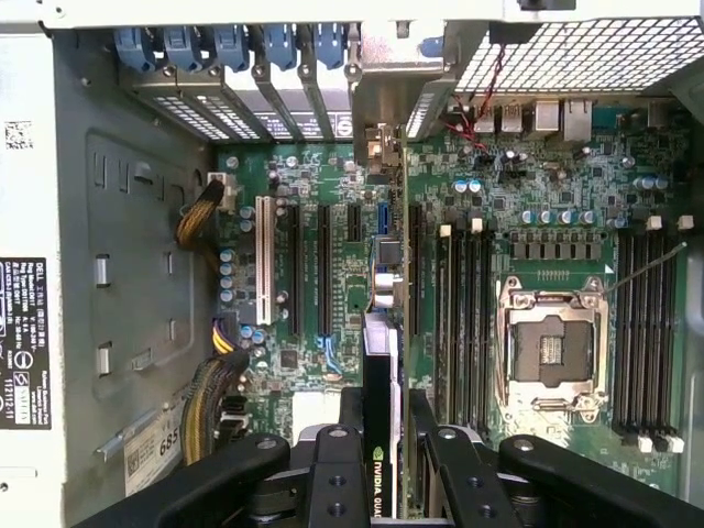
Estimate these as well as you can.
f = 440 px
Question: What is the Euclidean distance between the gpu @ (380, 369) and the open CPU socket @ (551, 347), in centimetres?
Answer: about 20.7cm

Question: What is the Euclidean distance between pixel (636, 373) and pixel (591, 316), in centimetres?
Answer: about 5.1cm

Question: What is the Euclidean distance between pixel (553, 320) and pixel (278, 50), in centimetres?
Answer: about 24.1cm

